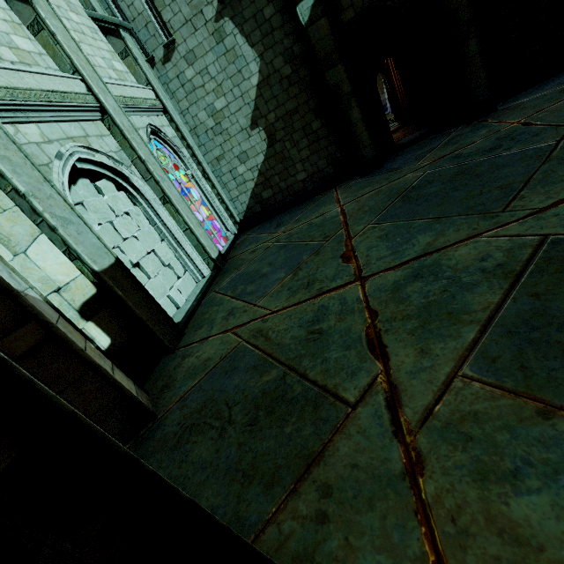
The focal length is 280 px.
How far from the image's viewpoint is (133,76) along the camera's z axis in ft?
29.1

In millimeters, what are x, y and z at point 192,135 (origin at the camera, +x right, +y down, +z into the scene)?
(-3167, -5195, 9984)

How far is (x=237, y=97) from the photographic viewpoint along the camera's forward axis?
9281 mm

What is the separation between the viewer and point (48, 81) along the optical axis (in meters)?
5.43

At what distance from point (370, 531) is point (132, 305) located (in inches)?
186

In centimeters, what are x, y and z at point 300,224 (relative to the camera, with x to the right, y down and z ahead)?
(56, -170, 830)

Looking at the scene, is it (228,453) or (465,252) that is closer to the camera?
(228,453)

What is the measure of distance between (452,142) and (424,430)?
8.02 m

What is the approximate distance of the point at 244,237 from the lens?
34.2 ft

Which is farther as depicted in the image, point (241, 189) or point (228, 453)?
point (241, 189)

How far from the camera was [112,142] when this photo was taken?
6781 mm

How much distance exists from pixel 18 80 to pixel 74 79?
4.94 feet

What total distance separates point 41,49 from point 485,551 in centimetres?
1004

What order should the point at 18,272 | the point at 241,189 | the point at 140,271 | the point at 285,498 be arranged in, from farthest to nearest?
the point at 241,189
the point at 140,271
the point at 18,272
the point at 285,498

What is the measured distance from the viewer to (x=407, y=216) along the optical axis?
17.6 feet

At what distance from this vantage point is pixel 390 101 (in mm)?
12320

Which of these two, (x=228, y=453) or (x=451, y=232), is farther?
(x=451, y=232)

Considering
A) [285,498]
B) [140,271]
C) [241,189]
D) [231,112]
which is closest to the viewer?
[285,498]

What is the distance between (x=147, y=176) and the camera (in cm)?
725

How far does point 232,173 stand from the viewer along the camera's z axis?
1039cm

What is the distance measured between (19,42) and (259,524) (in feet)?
29.5

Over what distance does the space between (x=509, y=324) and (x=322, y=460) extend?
2.11 metres

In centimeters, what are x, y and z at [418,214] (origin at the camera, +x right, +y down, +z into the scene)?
(252, -125, 521)
